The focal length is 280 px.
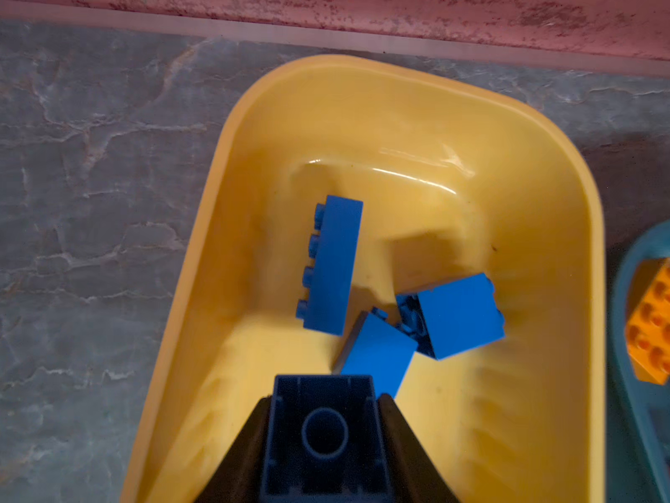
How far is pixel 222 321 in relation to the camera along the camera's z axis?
138mm

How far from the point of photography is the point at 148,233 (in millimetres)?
165

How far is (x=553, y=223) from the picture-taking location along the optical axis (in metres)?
0.14

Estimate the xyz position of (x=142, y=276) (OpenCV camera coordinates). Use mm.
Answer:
(-113, 13, 161)

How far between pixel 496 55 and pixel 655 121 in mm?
127

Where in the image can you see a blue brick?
(324, 435)

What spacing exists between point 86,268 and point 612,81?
383 millimetres

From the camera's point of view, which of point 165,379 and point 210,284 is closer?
point 165,379

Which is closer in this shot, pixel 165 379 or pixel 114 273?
pixel 165 379

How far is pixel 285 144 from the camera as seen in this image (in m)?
0.15

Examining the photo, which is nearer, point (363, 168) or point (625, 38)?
point (363, 168)

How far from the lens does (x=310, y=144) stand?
0.16 metres

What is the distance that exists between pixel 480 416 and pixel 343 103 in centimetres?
17.2

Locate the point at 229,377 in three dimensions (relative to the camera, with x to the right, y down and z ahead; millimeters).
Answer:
(-57, 63, 151)

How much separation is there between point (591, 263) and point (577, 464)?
0.238ft

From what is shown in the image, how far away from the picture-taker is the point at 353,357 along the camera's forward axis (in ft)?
0.48

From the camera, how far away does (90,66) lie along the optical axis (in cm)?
17.8

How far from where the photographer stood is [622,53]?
241 mm
